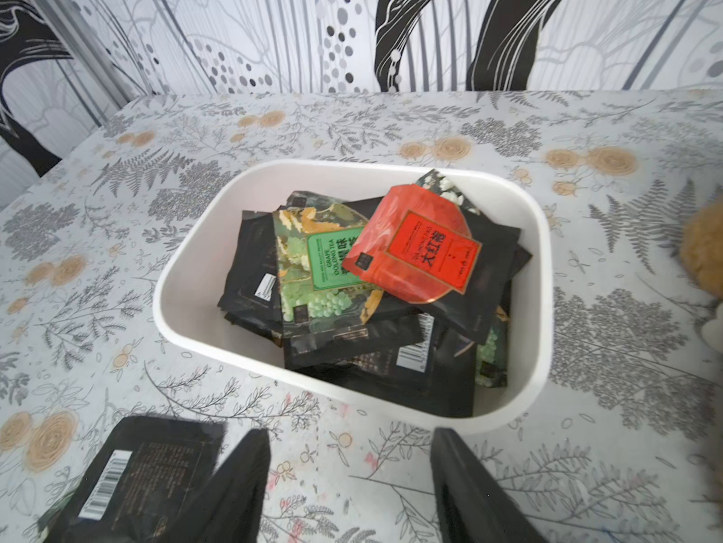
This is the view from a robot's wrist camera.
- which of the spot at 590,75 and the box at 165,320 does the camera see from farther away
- The spot at 590,75
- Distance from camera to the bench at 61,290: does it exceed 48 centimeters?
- No
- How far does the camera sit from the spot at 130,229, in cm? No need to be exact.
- 35 centimeters
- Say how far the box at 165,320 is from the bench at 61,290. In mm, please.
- 229 millimeters
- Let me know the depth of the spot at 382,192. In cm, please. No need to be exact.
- 25 centimeters
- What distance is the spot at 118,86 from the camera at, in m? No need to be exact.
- 0.58 meters
